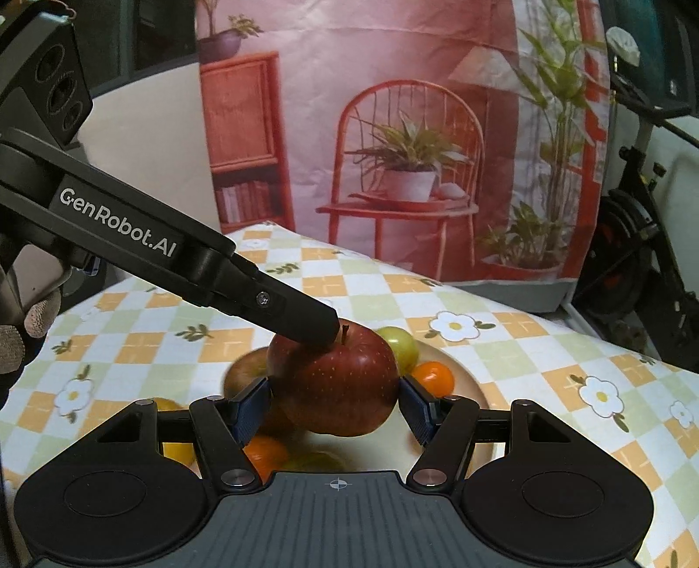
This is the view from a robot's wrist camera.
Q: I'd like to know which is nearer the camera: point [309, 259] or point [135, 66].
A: point [309, 259]
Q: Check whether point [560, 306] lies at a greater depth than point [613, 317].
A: yes
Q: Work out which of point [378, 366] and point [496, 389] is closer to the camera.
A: point [378, 366]
